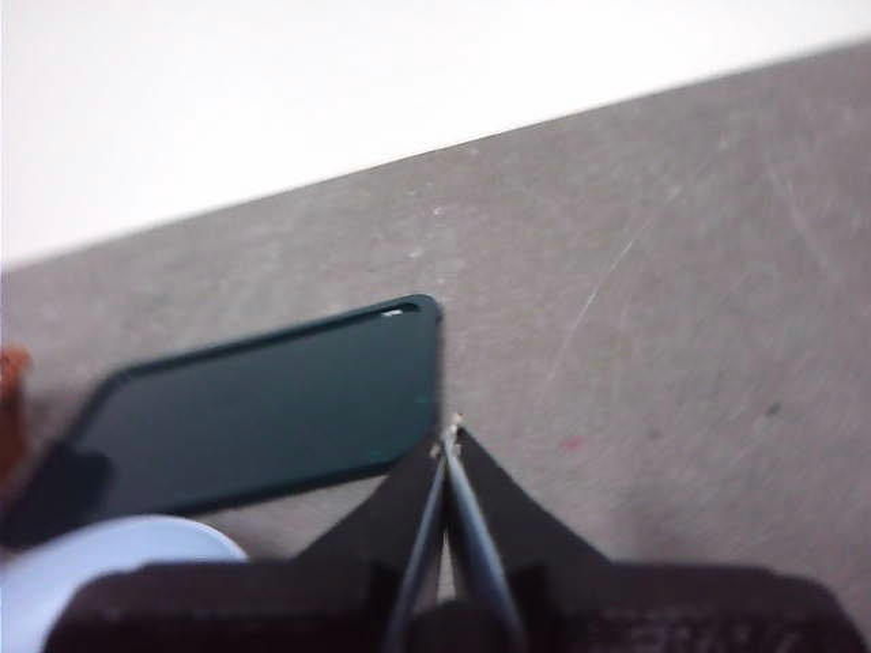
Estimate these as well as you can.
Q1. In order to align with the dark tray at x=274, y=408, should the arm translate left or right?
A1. I'm going with left.

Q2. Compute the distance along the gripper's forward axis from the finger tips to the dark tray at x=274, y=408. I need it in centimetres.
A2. Estimated 22.7 cm.

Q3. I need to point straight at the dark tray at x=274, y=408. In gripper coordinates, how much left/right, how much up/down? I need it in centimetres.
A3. It's 10.5 cm left and 11.1 cm down in the gripper's frame.

